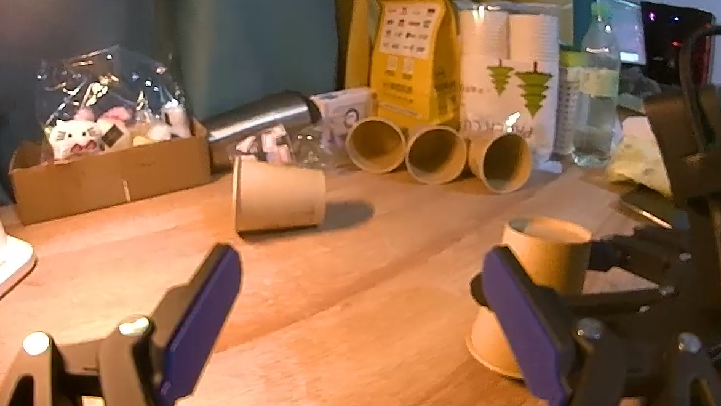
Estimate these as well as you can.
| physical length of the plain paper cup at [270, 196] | 8.1 centimeters. |
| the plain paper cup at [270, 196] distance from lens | 31.4 centimeters. |
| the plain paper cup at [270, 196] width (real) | 5.7 centimeters. |
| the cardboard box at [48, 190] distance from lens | 31.3 centimeters. |
